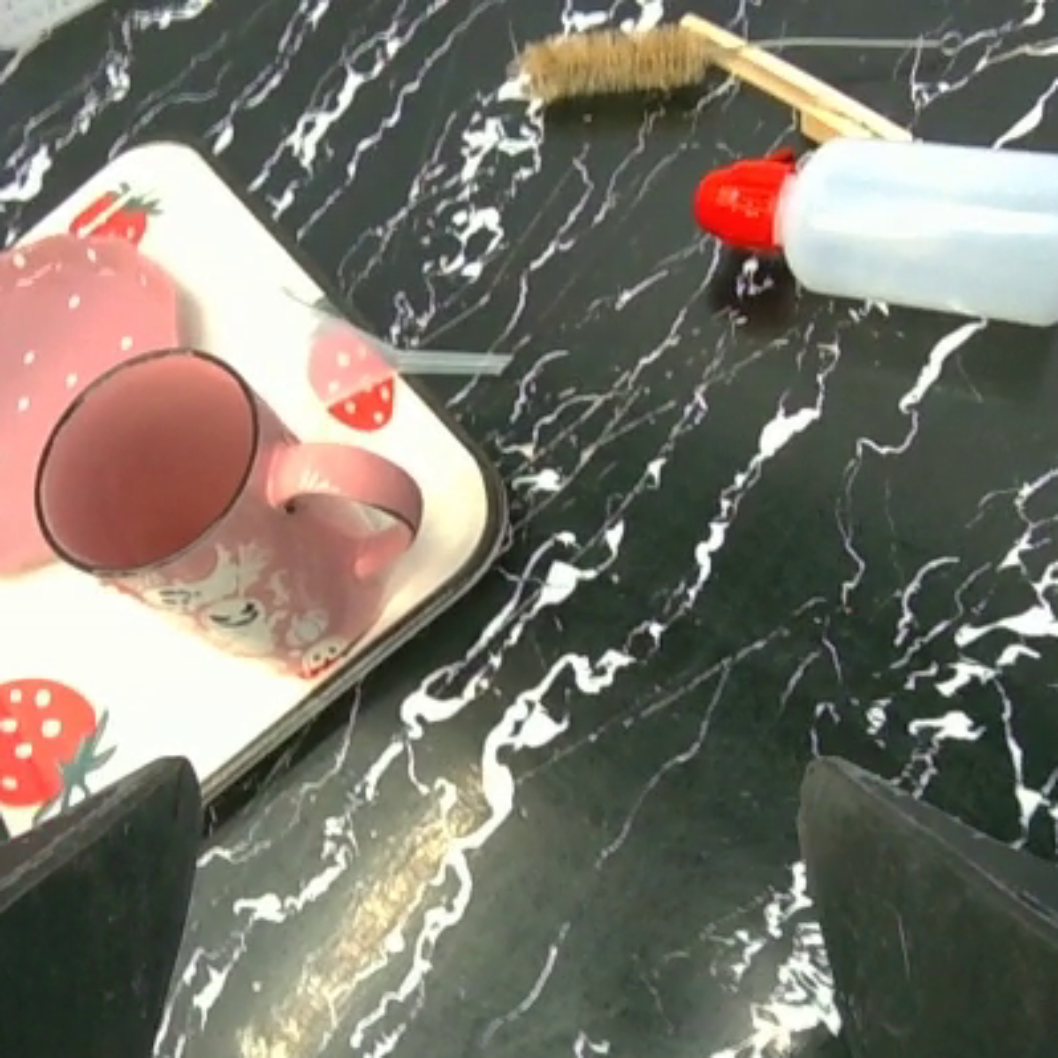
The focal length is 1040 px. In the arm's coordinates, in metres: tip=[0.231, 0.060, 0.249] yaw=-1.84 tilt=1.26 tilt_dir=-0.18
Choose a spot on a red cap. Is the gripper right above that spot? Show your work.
Red cap: pixel (738, 200)
Spot straight below the gripper: (683, 947)
Error right in the picture ≈ 0.046 m
Error up in the picture ≈ 0.285 m
Picture right, in the arm's axes = (cos(yaw), sin(yaw)) = (cos(-1.84), sin(-1.84)) = (-0.266, -0.964)
Picture up, in the arm's axes = (-sin(yaw), cos(yaw)) = (0.964, -0.266)
Move = error right * picture right + error up * picture up = 0.046 * (-0.266, -0.964) + 0.285 * (0.964, -0.266) = (0.263, -0.120) m
Goal = tip + move = (0.231, 0.060) + (0.263, -0.120) = (0.494, -0.060) m
Distance to move = sqrt(0.263^2 + (-0.120)^2) = 0.289 m
Lined up (within 0.02 m)? 0.289 >= 0.02, so no
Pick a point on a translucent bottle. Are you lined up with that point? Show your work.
Translucent bottle: pixel (902, 224)
Spot straight below the gripper: (683, 947)
Error right in the picture ≈ 0.104 m
Error up in the picture ≈ 0.252 m
Picture right, in the arm's axes = (cos(yaw), sin(yaw)) = (cos(-1.84), sin(-1.84)) = (-0.266, -0.964)
Picture up, in the arm's axes = (-sin(yaw), cos(yaw)) = (0.964, -0.266)
Move = error right * picture right + error up * picture up = 0.104 * (-0.266, -0.964) + 0.252 * (0.964, -0.266) = (0.215, -0.167) m
Goal = tip + move = (0.231, 0.060) + (0.215, -0.167) = (0.446, -0.107) m
Distance to move = sqrt(0.215^2 + (-0.167)^2) = 0.272 m
Lined up (within 0.02 m)? 0.272 >= 0.02, so no
